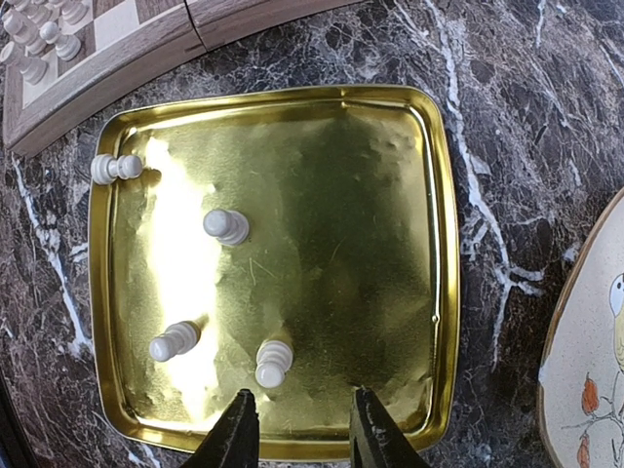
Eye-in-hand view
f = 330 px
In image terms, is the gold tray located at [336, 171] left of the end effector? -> No.
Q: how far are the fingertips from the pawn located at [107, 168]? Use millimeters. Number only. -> 141
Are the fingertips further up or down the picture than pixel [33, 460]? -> Up.
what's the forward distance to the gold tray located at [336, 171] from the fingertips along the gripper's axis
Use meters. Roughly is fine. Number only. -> 0.09
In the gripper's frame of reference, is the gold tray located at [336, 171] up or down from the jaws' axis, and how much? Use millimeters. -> up by 48
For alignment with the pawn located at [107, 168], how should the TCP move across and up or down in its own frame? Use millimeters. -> left by 99 / up by 54
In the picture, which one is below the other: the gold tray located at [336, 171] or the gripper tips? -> The gripper tips.
